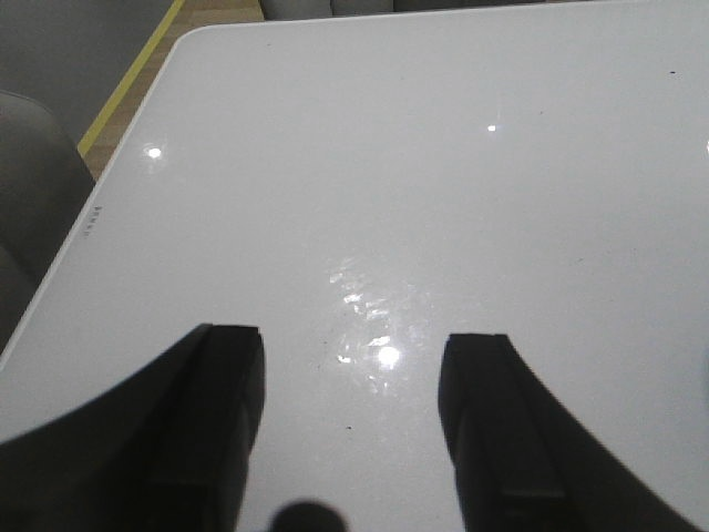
Question: Tell me the distance between the point at 223,121 and the point at 660,347.
(A) 12.0 inches
(B) 51.7 inches
(C) 31.8 inches
(D) 19.5 inches
Answer: (D)

Question: What's farther from the viewpoint: the point at 223,121 or the point at 394,426?
(A) the point at 223,121
(B) the point at 394,426
Answer: (A)

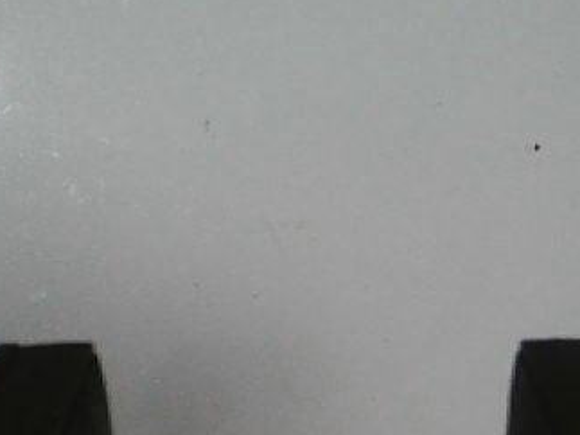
Question: Tell me the distance between the point at 110,56 and the point at 460,216.
(A) 6.8 inches
(B) 4.0 inches
(C) 11.6 inches
Answer: (A)

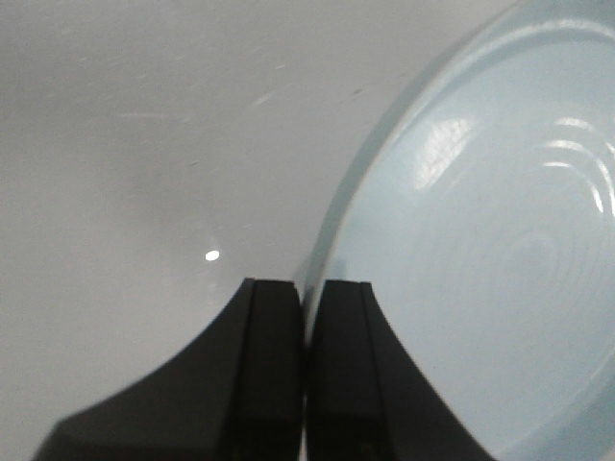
Question: Tell me the distance between the point at 423,403 and the point at 377,95.
(A) 7.2 inches
(B) 0.7 inches
(C) 1.6 inches
(D) 3.4 inches
Answer: (A)

